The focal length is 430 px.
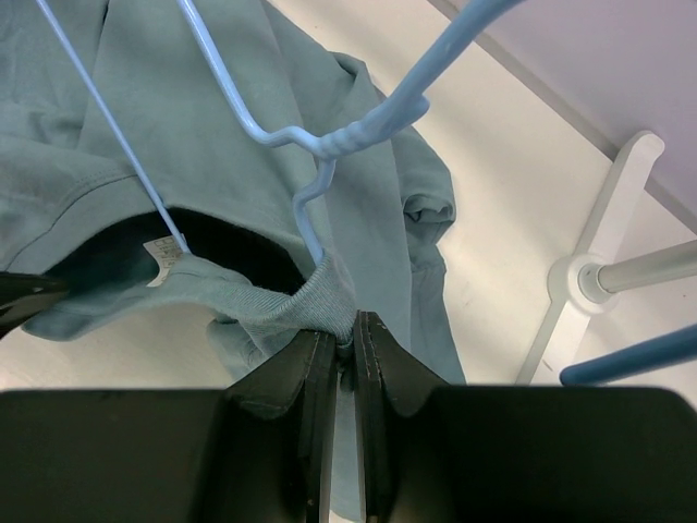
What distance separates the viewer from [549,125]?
0.442 meters

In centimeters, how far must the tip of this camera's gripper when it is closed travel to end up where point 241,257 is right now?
13.4

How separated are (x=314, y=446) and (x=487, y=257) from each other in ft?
1.157

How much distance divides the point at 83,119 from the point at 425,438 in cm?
34.0

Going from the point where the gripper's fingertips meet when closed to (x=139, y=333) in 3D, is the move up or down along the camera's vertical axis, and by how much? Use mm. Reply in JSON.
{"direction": "down", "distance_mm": 34}

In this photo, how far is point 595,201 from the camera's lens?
0.435 m

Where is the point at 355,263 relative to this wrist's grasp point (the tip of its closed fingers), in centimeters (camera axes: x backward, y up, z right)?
(-13.8, 1.9, 0.7)

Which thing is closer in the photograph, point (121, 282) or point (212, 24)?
point (121, 282)

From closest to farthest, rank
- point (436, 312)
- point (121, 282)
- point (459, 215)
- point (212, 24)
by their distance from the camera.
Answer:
point (121, 282) < point (212, 24) < point (436, 312) < point (459, 215)

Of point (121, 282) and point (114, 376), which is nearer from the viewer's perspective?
point (121, 282)

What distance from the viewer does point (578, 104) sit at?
458mm

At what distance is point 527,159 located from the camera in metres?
0.427

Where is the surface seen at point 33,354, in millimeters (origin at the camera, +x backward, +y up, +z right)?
(-298, -67, -219)

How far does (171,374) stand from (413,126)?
0.980ft

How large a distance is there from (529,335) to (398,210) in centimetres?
18.3

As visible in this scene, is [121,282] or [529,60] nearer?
[121,282]

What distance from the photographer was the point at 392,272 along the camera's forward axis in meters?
0.295

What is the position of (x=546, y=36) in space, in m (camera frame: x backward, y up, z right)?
(-0.425, 0.224, 0.202)

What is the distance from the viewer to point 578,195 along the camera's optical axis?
17.01 inches

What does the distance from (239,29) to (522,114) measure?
29.1 centimetres

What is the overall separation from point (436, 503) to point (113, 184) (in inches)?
9.33

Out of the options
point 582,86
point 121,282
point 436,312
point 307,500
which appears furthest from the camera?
point 582,86

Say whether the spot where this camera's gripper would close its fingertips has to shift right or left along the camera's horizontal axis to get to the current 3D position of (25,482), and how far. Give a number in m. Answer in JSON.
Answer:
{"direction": "left", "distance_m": 0.022}

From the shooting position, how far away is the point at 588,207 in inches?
17.01

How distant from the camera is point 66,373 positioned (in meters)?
0.300

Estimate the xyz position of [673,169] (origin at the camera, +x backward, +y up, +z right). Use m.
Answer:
(-0.451, 0.096, 0.350)

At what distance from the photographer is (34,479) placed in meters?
0.030
